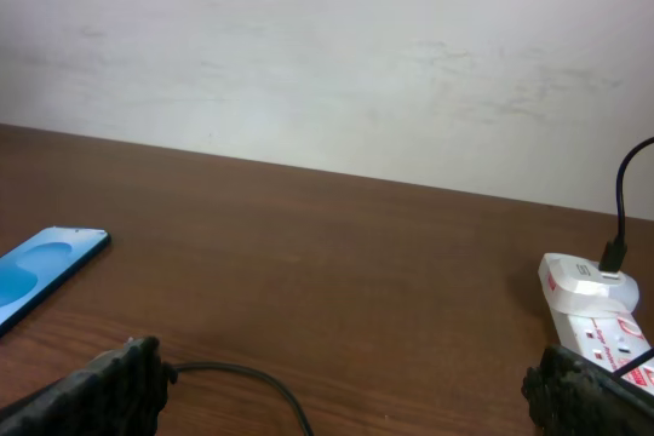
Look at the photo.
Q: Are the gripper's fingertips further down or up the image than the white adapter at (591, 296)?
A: down
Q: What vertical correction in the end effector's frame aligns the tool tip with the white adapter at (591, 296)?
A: 12.6 cm down
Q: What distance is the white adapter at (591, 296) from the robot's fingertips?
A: 31.1 cm
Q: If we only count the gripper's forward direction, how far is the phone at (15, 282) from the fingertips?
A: 21.7 cm
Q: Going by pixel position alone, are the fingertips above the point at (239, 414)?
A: yes
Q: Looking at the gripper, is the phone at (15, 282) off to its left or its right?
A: left
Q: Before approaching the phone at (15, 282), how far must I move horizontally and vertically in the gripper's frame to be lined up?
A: 30.2 cm left, then 12.6 cm down
